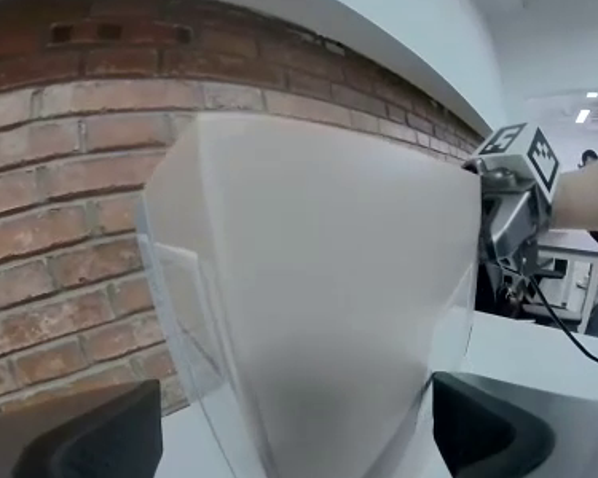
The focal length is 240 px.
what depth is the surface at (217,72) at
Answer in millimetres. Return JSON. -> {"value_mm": 361}
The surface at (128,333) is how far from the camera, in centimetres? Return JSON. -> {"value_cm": 28.8}
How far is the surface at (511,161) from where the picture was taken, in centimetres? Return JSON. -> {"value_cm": 18.9}
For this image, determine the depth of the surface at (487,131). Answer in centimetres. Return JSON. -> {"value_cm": 117.9}
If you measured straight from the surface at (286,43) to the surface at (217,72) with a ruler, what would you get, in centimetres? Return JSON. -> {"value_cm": 18.5}
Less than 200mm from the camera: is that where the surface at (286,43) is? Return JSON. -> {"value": false}
